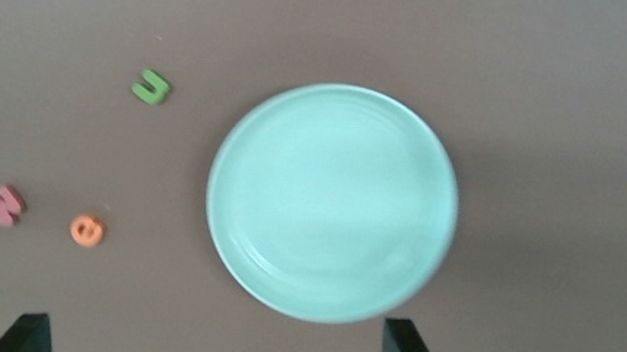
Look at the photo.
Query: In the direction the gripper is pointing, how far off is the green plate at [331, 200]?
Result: Around 31 centimeters forward.
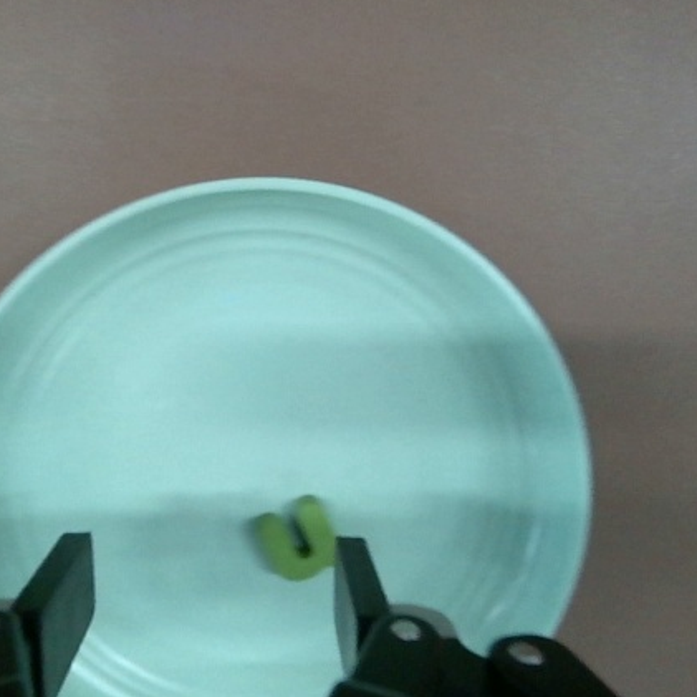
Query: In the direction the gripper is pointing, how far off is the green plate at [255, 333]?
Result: Around 4 centimeters forward.
